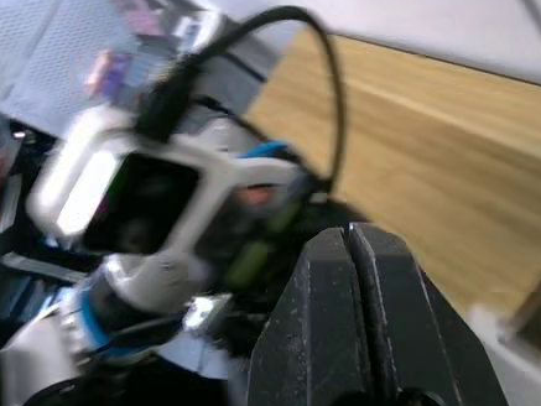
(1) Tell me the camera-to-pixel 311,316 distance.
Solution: 2.7 inches.
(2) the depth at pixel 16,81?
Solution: 50.2 inches.
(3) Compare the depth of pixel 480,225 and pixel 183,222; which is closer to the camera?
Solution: Pixel 183,222.
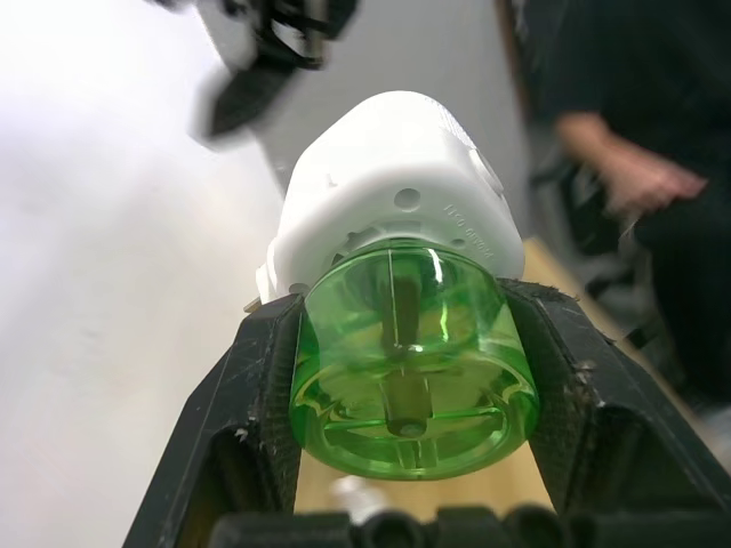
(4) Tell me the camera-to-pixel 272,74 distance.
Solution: 8.0 inches.
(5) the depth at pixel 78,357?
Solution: 9.7 inches.
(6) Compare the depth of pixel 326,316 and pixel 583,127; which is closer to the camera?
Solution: Pixel 326,316.
